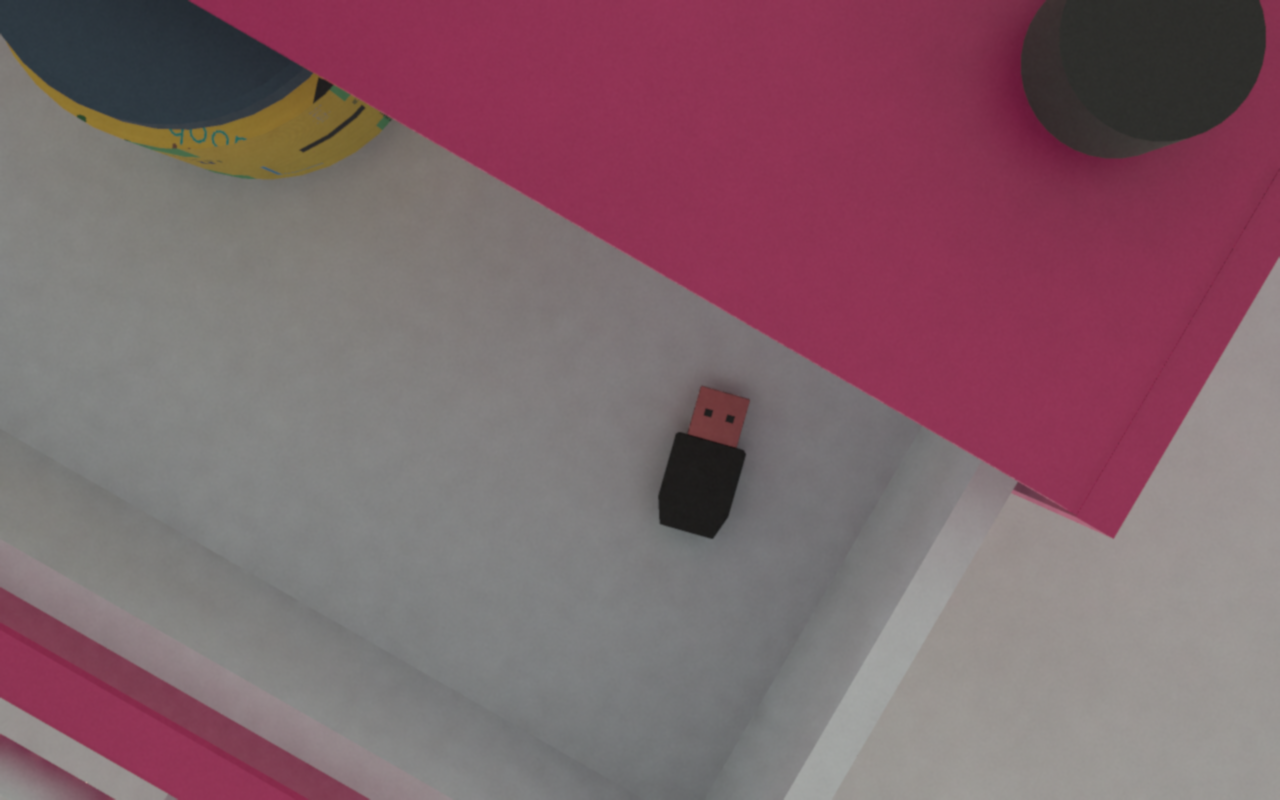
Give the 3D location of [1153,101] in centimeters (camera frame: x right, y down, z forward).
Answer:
(8.2, -4.8, 36.7)

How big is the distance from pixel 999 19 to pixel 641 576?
7.44 inches

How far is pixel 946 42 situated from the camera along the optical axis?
40.4 cm

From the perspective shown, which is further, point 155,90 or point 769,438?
point 769,438

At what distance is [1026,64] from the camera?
0.398 meters

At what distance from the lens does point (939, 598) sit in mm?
442

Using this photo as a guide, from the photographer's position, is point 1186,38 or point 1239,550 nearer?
point 1186,38

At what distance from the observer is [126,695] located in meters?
0.418

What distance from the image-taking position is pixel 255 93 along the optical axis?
1.394 feet

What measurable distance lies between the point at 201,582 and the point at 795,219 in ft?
0.572

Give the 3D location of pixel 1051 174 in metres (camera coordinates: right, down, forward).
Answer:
(0.072, -0.040, 0.405)

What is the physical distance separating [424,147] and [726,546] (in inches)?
4.66

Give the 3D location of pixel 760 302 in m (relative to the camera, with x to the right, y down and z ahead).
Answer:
(0.021, -0.017, 0.405)

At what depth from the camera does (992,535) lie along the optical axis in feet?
3.212

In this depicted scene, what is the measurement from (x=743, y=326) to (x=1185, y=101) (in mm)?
189

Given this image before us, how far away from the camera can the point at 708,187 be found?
405 mm

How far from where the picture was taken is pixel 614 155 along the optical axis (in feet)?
1.327

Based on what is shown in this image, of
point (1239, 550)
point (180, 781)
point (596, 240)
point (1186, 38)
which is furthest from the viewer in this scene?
point (1239, 550)

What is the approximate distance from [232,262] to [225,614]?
0.096 m

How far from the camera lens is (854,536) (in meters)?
0.545

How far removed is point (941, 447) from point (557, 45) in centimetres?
14.3

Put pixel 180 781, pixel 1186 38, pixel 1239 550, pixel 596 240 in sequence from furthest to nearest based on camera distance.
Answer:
pixel 1239 550
pixel 596 240
pixel 180 781
pixel 1186 38

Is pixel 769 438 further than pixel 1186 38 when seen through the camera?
Yes
